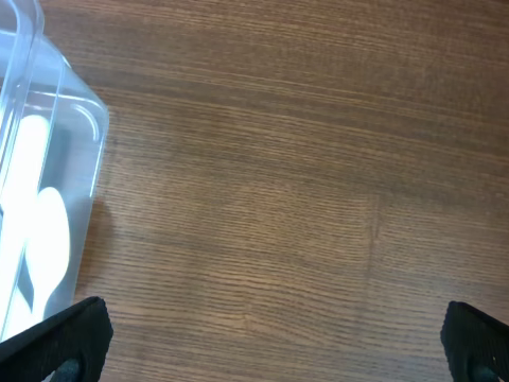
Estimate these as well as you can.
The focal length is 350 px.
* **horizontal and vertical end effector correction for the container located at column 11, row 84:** 0.102 meters left, 0.054 meters up
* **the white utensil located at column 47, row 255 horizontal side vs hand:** Left
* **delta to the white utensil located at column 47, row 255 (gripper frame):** 0.134 meters left, 0.046 meters down, 0.093 meters forward
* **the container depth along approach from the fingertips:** 0.063 meters
